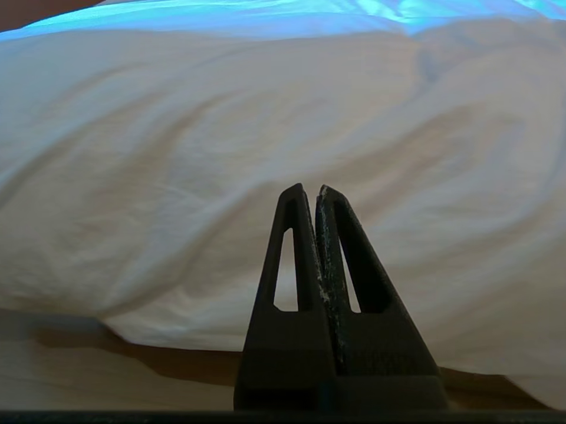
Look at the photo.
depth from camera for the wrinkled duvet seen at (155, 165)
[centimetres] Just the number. 46.5
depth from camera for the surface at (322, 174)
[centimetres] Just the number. 41.3
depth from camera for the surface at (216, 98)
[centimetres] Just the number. 46.8
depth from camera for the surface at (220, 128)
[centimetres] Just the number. 45.6
